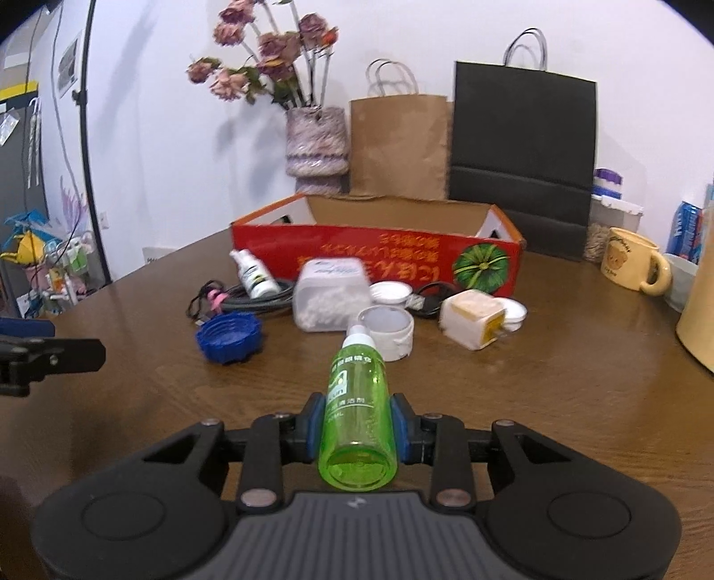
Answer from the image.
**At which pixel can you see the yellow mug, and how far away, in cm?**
x=634, y=266, 36.7 cm

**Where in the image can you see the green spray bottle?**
x=357, y=402

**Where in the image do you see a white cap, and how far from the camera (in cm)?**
x=391, y=292, 31.9 cm

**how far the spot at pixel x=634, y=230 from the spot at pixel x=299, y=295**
about 56.8 cm

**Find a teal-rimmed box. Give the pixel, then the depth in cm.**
can't see any teal-rimmed box

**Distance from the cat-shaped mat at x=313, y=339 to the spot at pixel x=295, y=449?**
not in the image

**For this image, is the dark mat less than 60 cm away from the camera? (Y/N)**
no dark mat in view

